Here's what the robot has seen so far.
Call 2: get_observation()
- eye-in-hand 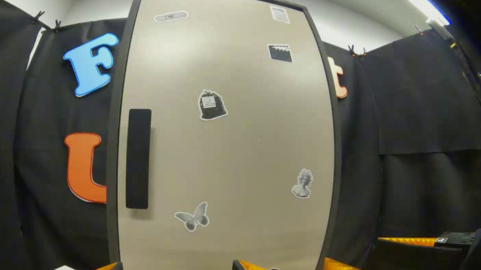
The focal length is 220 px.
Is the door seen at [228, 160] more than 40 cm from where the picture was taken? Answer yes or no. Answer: No.
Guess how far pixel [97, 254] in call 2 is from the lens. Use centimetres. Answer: 55.4 cm.
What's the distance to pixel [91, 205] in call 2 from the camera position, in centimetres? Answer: 59.3 cm.
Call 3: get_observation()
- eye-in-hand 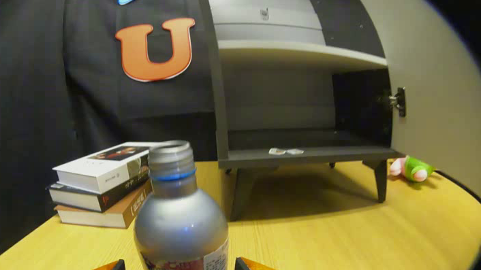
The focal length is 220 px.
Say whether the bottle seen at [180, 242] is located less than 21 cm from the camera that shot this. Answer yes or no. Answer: Yes.
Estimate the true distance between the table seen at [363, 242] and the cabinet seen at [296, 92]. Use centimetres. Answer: 42.5 cm.
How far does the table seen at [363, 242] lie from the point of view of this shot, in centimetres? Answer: 27.6 cm.
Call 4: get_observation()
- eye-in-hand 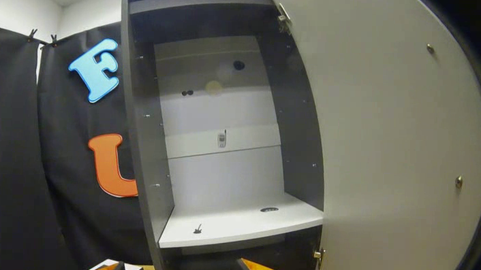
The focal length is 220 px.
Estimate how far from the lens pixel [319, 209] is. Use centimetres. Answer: 42.5 cm.
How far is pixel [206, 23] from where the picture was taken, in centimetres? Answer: 52.5 cm.
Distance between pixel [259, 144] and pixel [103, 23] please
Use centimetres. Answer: 107.4 cm.
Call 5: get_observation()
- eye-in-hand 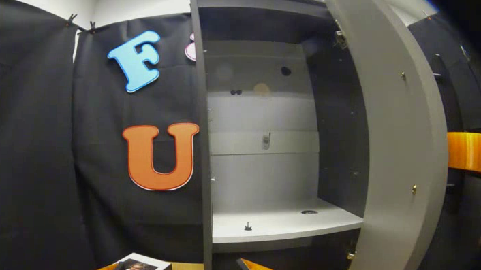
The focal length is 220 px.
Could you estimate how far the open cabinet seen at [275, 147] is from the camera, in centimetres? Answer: 64.1 cm.
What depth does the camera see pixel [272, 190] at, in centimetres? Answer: 62.7 cm.
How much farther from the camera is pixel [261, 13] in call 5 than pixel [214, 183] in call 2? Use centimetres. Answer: 17.2 cm.
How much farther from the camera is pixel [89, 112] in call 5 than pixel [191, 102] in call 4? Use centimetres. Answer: 15.0 cm.
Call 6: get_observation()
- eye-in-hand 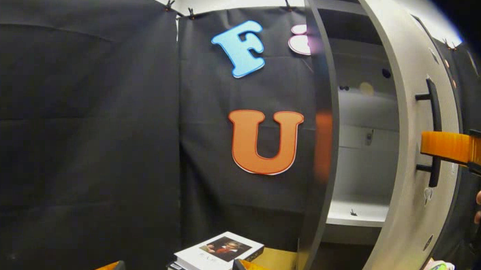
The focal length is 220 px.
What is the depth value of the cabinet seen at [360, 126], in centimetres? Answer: 62.3 cm.
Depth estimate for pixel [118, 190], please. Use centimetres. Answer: 66.6 cm.
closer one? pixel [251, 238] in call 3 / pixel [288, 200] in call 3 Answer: Pixel [251, 238] in call 3.
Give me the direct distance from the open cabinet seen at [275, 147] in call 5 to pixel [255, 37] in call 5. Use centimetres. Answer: 40.4 cm.
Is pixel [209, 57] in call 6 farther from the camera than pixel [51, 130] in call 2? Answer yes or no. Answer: Yes.
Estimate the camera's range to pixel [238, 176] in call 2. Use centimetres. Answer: 30.2 cm.
